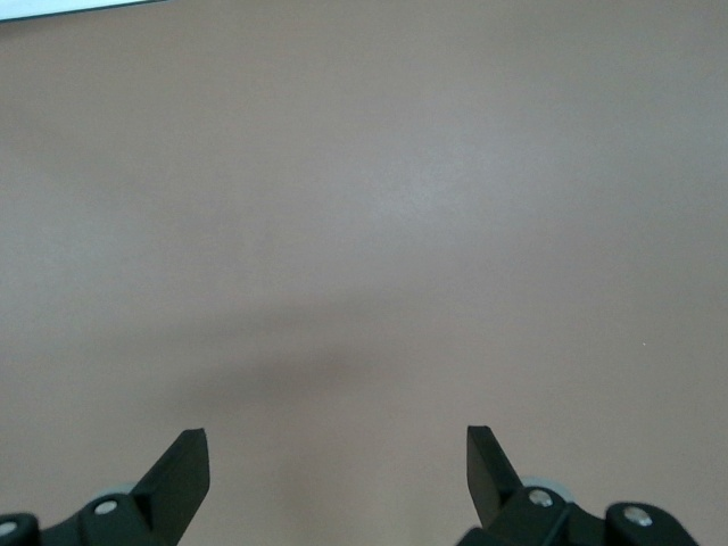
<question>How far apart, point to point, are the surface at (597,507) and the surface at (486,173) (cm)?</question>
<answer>53.6 cm</answer>
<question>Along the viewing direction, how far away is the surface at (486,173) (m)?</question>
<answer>0.636 m</answer>
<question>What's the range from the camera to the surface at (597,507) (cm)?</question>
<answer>66.7 cm</answer>
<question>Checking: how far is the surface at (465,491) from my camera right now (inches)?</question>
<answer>26.4 in</answer>
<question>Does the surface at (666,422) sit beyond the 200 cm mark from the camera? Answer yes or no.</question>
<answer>no</answer>
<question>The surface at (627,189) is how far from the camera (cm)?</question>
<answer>63.1 cm</answer>
